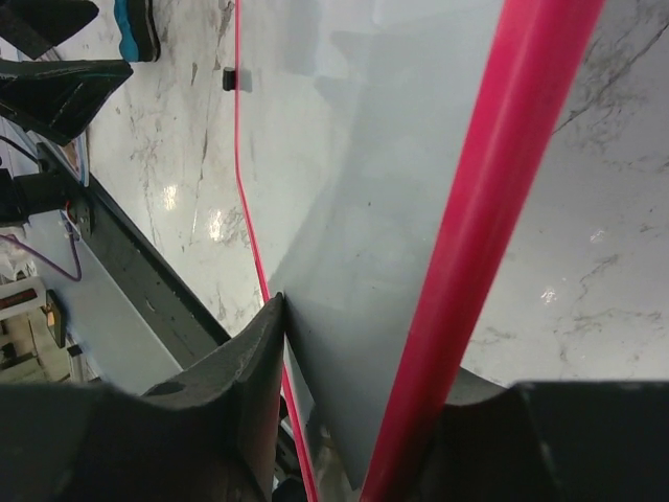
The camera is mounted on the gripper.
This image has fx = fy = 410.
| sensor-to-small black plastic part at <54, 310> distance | 99.2cm |
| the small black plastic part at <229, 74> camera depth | 31.2cm |
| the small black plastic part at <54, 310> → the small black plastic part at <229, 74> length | 95.0cm |
